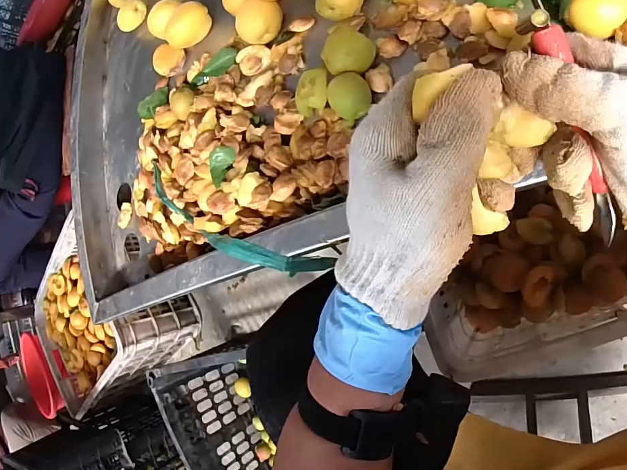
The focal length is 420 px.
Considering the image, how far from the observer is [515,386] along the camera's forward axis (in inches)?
25.48

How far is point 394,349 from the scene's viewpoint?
21.6cm

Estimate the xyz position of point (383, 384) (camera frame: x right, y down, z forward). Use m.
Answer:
(0.035, 0.083, 0.222)

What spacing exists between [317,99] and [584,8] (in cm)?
23.5

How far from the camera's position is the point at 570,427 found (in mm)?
606

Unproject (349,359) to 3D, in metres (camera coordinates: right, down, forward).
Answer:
(0.017, 0.067, 0.218)

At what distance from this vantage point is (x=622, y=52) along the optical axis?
0.149 meters

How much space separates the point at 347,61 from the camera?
0.338 metres

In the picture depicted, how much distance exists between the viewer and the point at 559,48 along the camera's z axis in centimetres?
16.2

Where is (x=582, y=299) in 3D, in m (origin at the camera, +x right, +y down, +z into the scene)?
(0.350, 0.088, 0.462)

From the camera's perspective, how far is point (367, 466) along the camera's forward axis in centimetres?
23.8

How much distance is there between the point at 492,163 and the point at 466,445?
0.263 metres

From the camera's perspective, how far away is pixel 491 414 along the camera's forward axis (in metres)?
0.697

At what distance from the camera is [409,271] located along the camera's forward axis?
0.193 m
